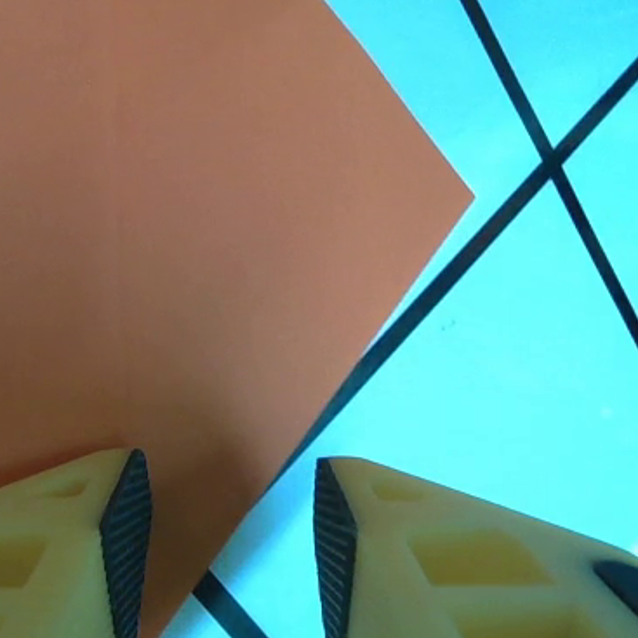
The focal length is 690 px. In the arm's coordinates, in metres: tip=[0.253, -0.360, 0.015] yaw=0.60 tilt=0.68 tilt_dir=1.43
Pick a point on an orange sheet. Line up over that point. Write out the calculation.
Orange sheet: at (44, 181)
Going straight down, the gripper lands at: (206, 471)
Offset right in the image ≈ -0.023 m
Offset up in the image ≈ 0.041 m
Image right, in the arm's axes = (cos(yaw), sin(yaw)) = (cos(0.60), sin(0.60)) = (0.825, 0.565)
Image up, in the arm's axes = (-sin(yaw), cos(yaw)) = (-0.565, 0.825)
Move = offset right · image right + offset up · image up = -0.023 · (0.825, 0.565) + 0.041 · (-0.565, 0.825) = (-0.042, 0.021) m
Goal = tip + move = (0.253, -0.360) + (-0.042, 0.021) = (0.211, -0.339) m
Length of the move = √((-0.042)² + 0.021²) = 0.047 m
Already lined up (within 0.02 m)? 0.047 ≥ 0.02, so no
